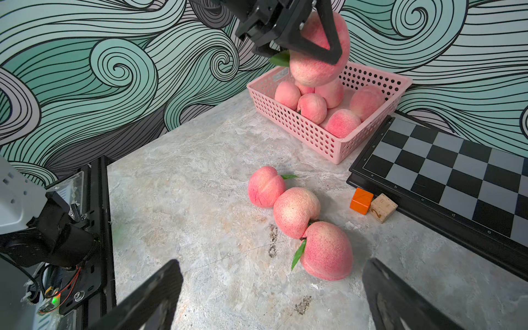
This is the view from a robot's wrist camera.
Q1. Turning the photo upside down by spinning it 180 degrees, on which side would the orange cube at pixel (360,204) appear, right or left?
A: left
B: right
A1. A

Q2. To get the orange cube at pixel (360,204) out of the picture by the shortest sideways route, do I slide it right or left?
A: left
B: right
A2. B

